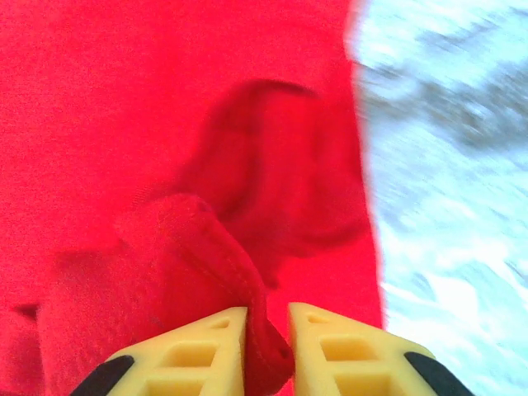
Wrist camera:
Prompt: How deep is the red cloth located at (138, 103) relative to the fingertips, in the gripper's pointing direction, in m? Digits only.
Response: 0.075

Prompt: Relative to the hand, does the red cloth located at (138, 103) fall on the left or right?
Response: left

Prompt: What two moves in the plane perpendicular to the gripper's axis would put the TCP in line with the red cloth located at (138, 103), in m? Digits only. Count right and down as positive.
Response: [-0.056, -0.050]

